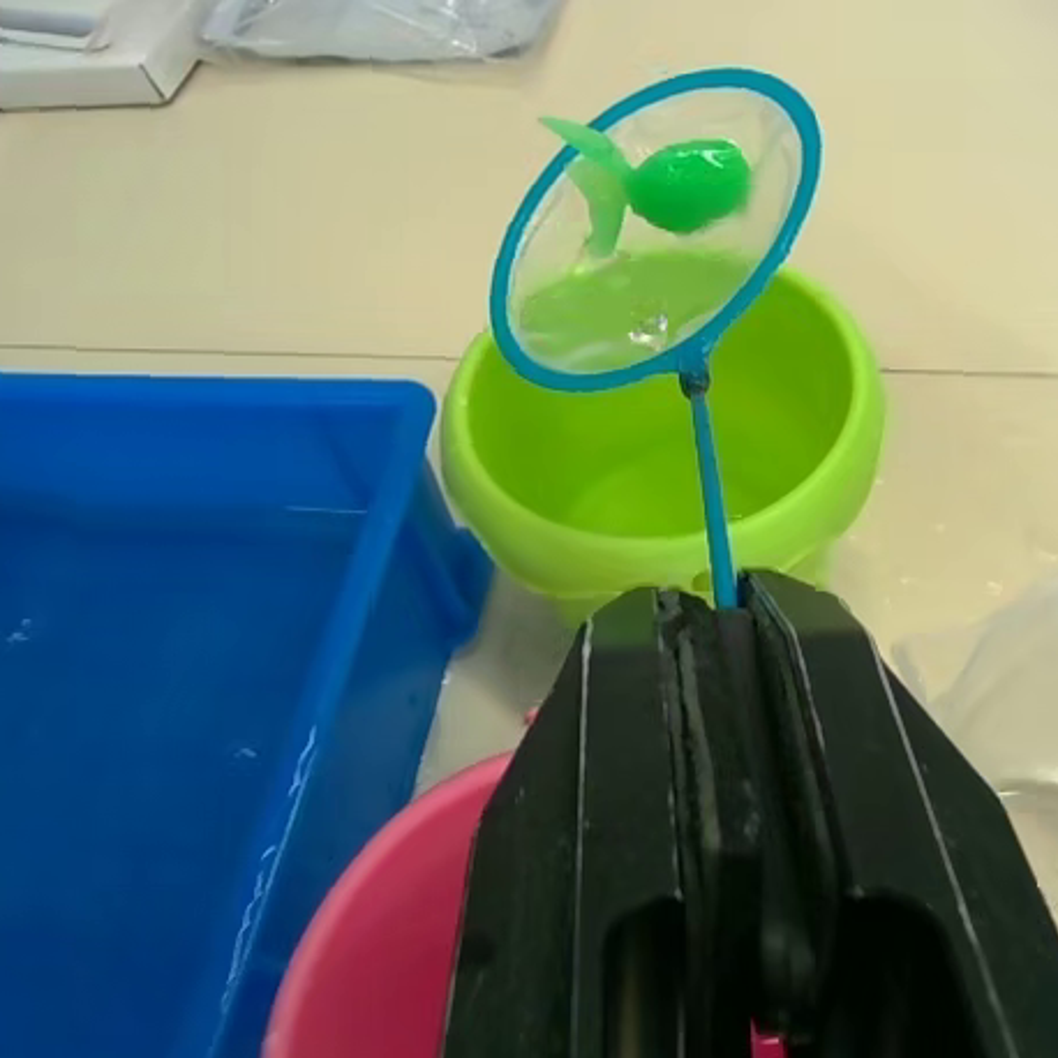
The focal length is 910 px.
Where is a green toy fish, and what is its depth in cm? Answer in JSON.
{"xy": [684, 185], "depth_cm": 17.8}
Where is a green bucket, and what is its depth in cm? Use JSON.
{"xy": [583, 495], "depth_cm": 30.2}
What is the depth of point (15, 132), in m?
0.529
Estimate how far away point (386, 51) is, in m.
0.517
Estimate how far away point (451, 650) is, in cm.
29.4
